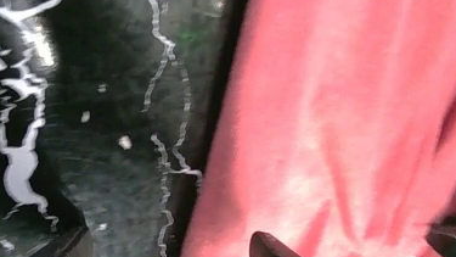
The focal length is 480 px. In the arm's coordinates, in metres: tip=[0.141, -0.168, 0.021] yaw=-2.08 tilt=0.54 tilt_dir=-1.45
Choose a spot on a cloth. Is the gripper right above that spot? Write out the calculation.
Cloth: pixel (393, 104)
Going straight down, the gripper lands at: (150, 219)
Offset right in the image: about 0.095 m
Offset up in the image: about 0.029 m
Image right, in the arm's axes = (cos(yaw), sin(yaw)) = (cos(-2.08), sin(-2.08)) = (-0.487, -0.873)
Image up, in the arm's axes = (-sin(yaw), cos(yaw)) = (0.873, -0.487)
Move = offset right * image right + offset up * image up = 0.095 * (-0.487, -0.873) + 0.029 * (0.873, -0.487) = (-0.021, -0.097) m
New position = tip + move = (0.141, -0.168) + (-0.021, -0.097) = (0.120, -0.265) m
Distance to move = sqrt((-0.021)^2 + (-0.097)^2) = 0.099 m
Lined up (within 0.02 m)? 0.099 >= 0.02, so no
